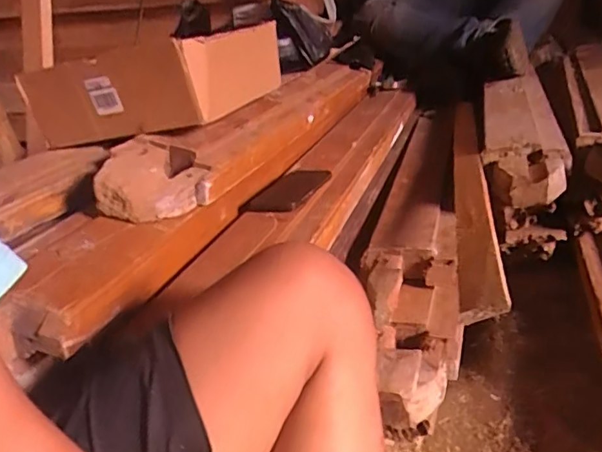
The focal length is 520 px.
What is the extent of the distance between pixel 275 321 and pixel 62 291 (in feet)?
0.710

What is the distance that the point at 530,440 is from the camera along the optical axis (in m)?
0.684

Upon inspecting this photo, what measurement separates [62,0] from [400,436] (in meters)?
1.641

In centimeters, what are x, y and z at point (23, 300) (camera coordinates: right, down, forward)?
(-23.3, 6.4, 46.0)

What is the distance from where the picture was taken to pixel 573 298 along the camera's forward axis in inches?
37.66

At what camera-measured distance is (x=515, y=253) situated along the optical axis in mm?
868

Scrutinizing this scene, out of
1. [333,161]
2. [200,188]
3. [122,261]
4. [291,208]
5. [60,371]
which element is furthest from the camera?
[333,161]

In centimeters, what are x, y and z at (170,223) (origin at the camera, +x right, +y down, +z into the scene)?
(-14.7, -0.2, 61.0)

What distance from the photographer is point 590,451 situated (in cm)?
64.9

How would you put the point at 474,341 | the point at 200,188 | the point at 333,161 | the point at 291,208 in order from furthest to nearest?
the point at 333,161 > the point at 474,341 > the point at 291,208 > the point at 200,188

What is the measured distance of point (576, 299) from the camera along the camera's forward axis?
3.127 feet

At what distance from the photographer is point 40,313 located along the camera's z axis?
45.7 centimetres

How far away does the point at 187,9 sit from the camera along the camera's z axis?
39.68 inches

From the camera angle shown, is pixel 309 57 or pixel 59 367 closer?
pixel 59 367

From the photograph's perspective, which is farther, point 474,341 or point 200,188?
point 474,341

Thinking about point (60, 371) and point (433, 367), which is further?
point (433, 367)

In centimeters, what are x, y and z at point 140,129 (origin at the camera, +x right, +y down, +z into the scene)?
(-20.9, -12.6, 71.2)

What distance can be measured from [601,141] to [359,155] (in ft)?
1.393

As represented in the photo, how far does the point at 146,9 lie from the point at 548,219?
1.189 meters

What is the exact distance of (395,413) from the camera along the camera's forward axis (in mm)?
536

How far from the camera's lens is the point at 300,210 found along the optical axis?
732mm

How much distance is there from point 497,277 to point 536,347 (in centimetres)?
51.0

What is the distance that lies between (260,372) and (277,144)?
0.507 m
